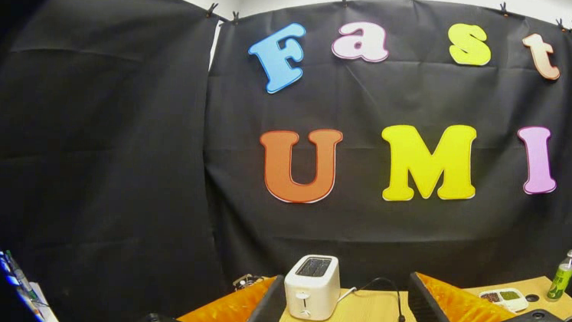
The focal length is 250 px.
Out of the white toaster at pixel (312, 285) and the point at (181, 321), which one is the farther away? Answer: white toaster at pixel (312, 285)
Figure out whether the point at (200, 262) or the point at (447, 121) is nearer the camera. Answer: point at (447, 121)
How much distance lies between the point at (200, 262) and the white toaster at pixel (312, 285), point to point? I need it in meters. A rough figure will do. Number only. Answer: 0.53
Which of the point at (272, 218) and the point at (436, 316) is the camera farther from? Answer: point at (272, 218)
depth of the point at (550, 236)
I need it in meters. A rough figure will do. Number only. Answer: 0.46
